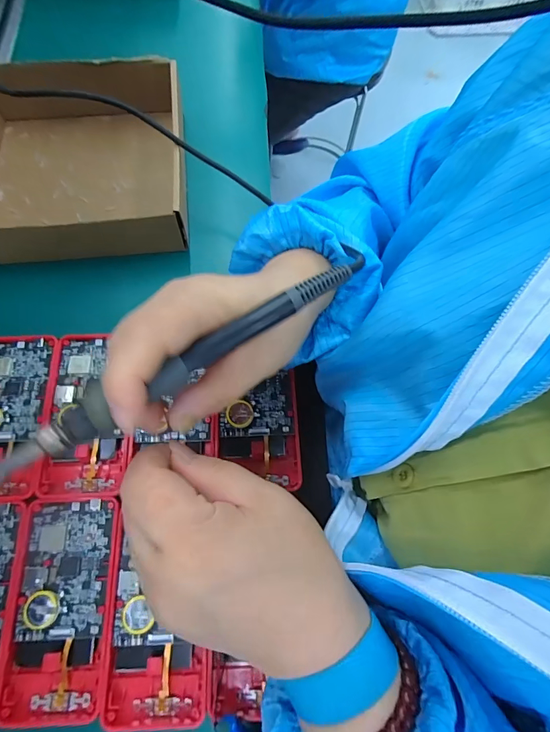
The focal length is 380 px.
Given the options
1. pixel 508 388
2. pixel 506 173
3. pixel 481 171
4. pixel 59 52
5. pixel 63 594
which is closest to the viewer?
pixel 508 388

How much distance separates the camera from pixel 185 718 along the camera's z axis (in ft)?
0.78

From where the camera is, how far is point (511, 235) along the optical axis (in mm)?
181

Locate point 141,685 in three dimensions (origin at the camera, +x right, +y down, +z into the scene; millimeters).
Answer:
(-83, 197, 242)

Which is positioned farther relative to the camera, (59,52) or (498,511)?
(59,52)

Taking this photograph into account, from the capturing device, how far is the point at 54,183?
1.190 ft

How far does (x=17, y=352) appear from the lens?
0.29m

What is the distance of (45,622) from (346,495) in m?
0.21

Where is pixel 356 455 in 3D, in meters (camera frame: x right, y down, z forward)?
(0.046, 0.051, 0.225)

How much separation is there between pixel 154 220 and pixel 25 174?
0.585 ft

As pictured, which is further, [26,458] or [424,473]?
[26,458]

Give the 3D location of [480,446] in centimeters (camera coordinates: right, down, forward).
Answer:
(9.5, 3.6, 18.2)

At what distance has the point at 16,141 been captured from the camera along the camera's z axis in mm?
378

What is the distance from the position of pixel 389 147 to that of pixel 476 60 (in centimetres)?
192.2

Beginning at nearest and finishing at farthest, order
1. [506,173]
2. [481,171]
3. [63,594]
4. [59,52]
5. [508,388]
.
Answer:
1. [508,388]
2. [506,173]
3. [481,171]
4. [63,594]
5. [59,52]

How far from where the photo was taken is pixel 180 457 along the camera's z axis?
0.19 m

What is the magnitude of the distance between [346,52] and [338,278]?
79.7 centimetres

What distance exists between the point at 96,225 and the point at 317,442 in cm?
25.3

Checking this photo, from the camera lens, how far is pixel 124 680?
9.51 inches

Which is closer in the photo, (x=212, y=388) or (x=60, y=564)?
(x=212, y=388)

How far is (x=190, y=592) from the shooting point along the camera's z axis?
0.480ft

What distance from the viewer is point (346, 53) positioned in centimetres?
72.1

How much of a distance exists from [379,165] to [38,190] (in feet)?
1.07
